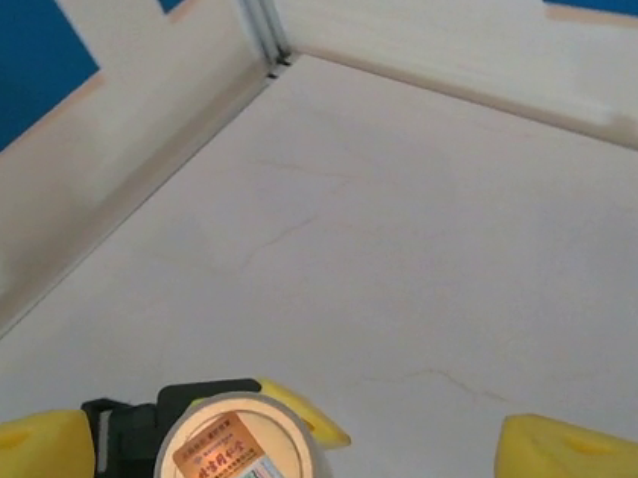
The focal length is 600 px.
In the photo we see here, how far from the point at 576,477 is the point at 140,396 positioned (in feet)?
1.740

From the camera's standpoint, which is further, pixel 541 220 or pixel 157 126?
pixel 157 126

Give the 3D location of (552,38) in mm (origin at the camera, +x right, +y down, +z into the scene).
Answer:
(219, -189, 568)

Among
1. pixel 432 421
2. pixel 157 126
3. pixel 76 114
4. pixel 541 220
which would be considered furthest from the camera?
pixel 157 126

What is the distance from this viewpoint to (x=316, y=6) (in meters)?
0.755

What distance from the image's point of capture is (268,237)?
630 millimetres

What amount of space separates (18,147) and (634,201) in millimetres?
629

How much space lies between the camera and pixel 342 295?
0.563 metres

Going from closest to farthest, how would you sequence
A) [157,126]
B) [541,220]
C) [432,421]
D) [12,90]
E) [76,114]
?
[432,421]
[541,220]
[12,90]
[76,114]
[157,126]

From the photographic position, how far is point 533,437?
0.273ft

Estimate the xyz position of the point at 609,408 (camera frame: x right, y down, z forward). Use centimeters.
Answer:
(21.1, 12.3, 44.5)

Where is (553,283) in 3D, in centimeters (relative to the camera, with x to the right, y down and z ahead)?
(19.8, 3.7, 51.7)

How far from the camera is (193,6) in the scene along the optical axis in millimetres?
749

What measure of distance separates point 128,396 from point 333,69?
1.570ft

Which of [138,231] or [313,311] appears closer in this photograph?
[313,311]

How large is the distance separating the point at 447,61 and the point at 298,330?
35.1cm

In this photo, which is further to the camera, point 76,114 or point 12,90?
point 76,114

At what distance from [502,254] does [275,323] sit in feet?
0.709

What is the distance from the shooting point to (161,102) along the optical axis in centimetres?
76.9

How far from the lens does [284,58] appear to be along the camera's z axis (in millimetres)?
865

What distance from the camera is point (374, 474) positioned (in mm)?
457

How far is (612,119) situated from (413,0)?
9.30 inches

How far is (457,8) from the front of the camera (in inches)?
24.10
